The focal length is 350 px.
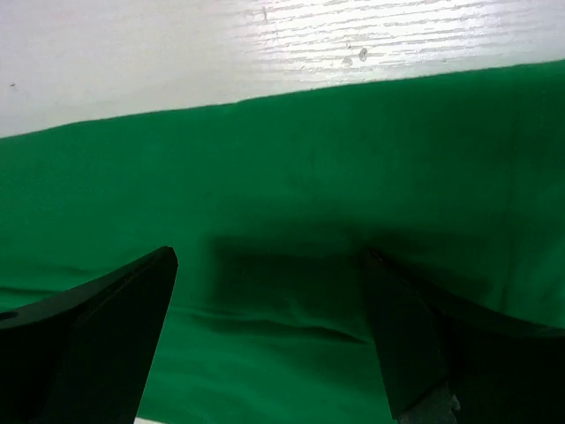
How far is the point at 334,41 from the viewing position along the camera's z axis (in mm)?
124

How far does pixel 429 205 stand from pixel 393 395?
68mm

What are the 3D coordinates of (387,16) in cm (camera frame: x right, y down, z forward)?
(3.5, -6.8, 11.5)

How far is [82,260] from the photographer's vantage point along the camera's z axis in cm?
21.4

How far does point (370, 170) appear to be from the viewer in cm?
13.2

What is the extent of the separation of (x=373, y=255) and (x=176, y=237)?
10.2 centimetres

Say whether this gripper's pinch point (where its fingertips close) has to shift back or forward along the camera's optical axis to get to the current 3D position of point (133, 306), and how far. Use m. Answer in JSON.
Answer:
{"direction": "back", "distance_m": 0.042}

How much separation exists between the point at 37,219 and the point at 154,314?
0.144 meters

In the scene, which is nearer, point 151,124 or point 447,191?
point 447,191

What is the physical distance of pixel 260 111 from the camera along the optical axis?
141mm

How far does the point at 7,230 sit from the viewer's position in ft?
0.751

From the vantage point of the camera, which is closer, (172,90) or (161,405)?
(172,90)

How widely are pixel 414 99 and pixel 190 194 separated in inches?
4.19

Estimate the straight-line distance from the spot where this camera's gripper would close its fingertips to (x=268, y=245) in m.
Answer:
0.012

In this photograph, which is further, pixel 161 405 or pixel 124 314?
pixel 161 405

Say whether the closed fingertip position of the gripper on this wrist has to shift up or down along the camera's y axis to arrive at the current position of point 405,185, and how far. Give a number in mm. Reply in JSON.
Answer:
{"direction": "up", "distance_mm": 28}

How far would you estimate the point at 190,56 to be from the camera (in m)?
0.144

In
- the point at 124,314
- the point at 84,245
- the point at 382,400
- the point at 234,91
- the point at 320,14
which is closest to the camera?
the point at 124,314

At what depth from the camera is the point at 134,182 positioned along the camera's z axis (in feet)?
0.580

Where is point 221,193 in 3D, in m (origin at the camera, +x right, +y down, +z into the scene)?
(-0.029, -0.011, 0.161)

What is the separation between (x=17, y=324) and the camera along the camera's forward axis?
0.214ft

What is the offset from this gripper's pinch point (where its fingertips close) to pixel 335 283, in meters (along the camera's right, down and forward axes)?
(0.030, 0.013, 0.007)

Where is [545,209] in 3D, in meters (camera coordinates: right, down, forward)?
(0.091, -0.003, 0.118)

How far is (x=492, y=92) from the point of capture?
11.1 cm

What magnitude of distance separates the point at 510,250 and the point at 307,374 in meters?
0.112

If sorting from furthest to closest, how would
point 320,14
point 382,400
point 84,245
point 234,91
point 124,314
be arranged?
point 84,245 → point 382,400 → point 234,91 → point 320,14 → point 124,314
